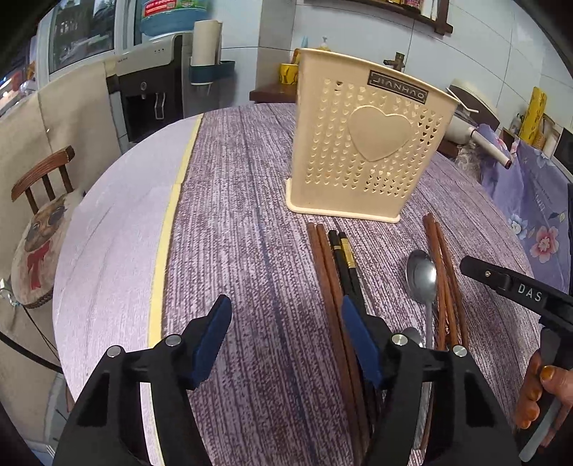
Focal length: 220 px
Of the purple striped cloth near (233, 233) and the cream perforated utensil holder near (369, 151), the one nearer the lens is the cream perforated utensil holder.
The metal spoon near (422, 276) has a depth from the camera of 15.7 centimeters.
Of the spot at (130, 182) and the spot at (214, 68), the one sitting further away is the spot at (214, 68).
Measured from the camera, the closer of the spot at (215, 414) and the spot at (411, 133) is the spot at (215, 414).
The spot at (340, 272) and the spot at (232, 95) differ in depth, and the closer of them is the spot at (340, 272).
